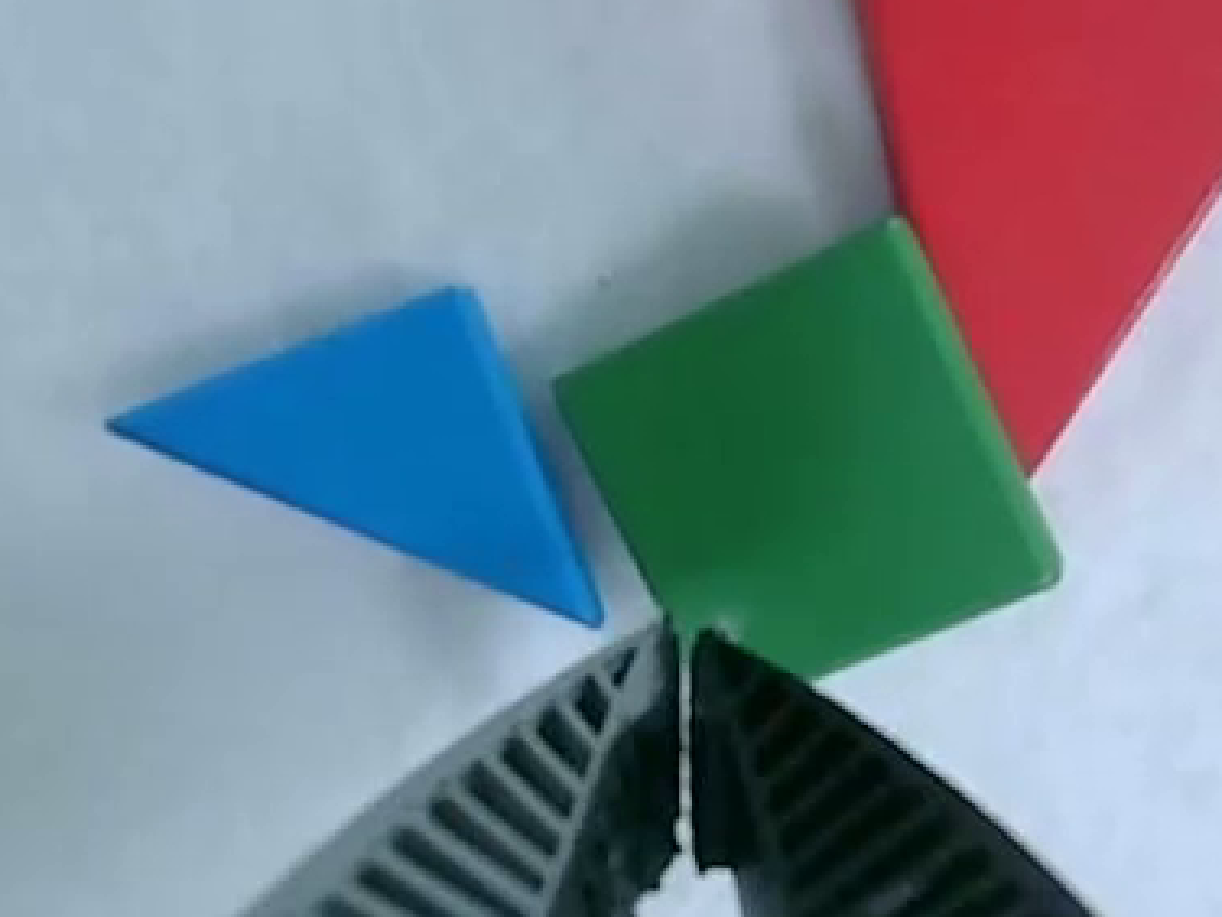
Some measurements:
**Question:** In this gripper camera view, is the green square too wide to fit between fingers that open to 1 centimeter?
**Answer:** Yes.

**Question:** Left or right: which way does the green square travel to reach the light blue triangle in this shot?
**Answer:** Left.

